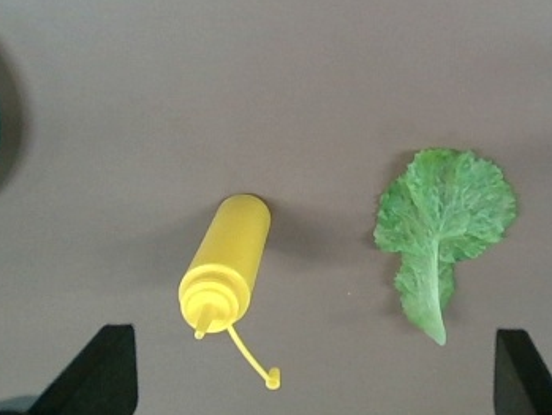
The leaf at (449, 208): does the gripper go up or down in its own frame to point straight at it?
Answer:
down
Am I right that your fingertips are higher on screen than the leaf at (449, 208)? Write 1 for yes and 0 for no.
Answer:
0
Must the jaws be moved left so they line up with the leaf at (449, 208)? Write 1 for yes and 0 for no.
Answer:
0
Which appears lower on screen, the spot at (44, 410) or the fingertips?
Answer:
the spot at (44, 410)
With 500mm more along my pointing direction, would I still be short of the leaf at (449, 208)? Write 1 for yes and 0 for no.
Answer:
0
